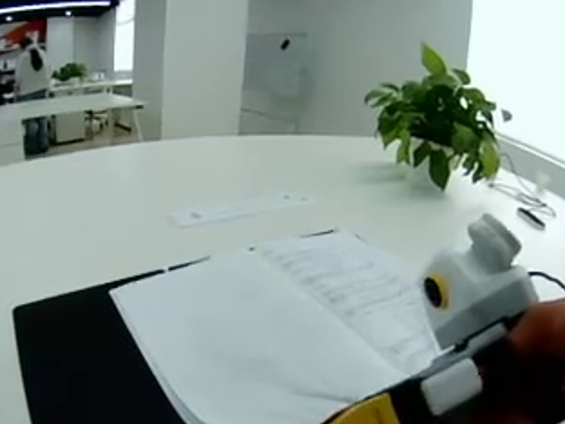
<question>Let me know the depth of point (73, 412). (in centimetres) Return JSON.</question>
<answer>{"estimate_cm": 22.7}</answer>
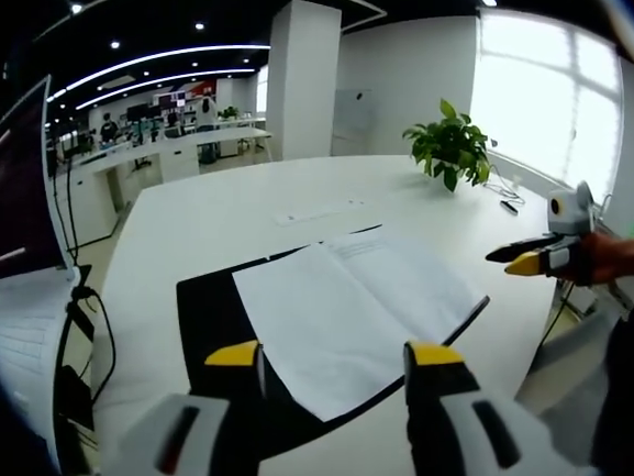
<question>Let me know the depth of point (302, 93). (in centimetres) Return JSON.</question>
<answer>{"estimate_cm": 247.6}</answer>
